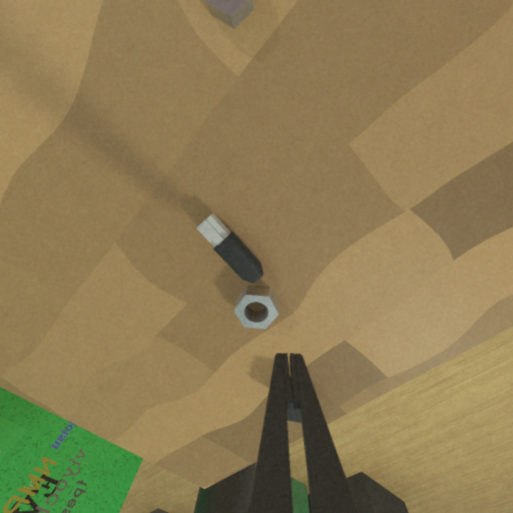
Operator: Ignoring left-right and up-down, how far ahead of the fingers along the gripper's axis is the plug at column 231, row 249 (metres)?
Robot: 0.043m
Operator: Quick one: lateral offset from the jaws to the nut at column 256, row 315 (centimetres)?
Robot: 1.8cm left
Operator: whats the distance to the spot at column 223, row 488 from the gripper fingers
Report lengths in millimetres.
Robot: 378mm
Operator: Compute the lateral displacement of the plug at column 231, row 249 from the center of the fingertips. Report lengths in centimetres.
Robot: 3.1cm left
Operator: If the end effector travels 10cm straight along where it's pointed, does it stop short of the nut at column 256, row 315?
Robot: No
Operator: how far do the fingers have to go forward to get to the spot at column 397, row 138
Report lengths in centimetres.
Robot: 5.4cm
